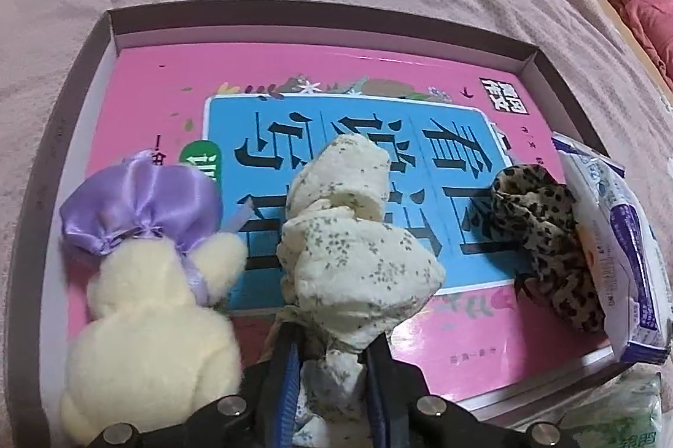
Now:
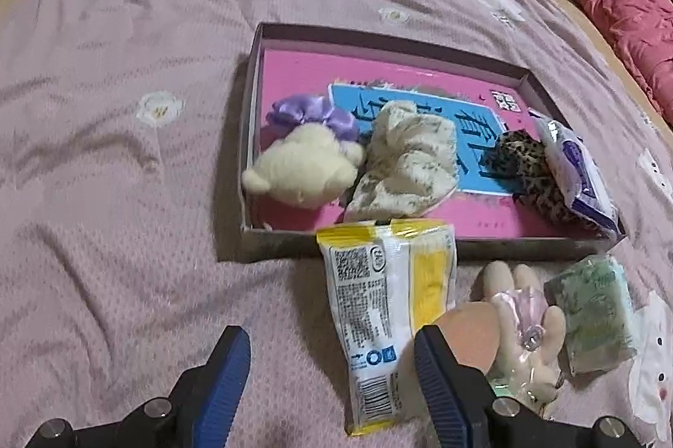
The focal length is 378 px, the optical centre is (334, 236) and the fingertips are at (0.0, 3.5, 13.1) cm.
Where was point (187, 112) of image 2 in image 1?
out of view
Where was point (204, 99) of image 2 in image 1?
[16, 160]
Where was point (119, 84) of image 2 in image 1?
out of view
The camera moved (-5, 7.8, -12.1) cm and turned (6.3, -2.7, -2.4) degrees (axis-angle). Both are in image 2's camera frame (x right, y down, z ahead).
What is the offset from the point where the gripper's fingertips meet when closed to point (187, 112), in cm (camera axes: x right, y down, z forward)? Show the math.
Same point in image 1: out of view, so can't triangulate
Depth by eye ≈ 25.9 cm
Right of the camera ≈ -11.1 cm
Down from the camera ≈ -9.4 cm
Offset = (right, down, depth) - fingertips = (-11.1, -9.4, 25.9) - (0.0, 3.5, 13.1) = (-11.1, -12.9, 12.8) cm
Is that point where the fingertips would close? no
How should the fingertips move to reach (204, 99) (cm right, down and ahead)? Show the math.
Same point in image 1: (16, 160)
Lens distortion: too large to triangulate
Depth by eye ≈ 26.8 cm
Right of the camera ≈ -10.2 cm
Down from the camera ≈ -10.7 cm
Offset = (right, down, depth) - fingertips = (-10.2, -10.7, 26.8) - (0.0, 3.5, 13.1) = (-10.2, -14.2, 13.7) cm
Is that point where the fingertips would close? no
